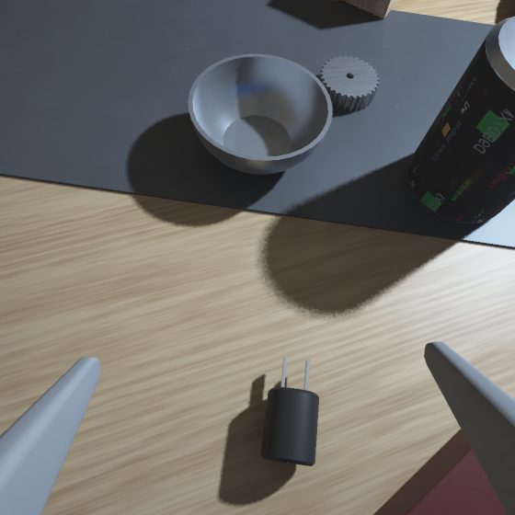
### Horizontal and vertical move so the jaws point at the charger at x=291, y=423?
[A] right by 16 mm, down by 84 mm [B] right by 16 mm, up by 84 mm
[A] right by 16 mm, down by 84 mm

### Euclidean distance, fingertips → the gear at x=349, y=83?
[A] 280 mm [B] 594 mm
[A] 280 mm

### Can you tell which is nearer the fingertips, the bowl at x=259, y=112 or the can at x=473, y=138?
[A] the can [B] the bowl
[A] the can

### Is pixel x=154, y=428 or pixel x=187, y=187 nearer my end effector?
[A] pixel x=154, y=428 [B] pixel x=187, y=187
[A] pixel x=154, y=428

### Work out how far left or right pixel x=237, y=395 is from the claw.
left by 11 mm

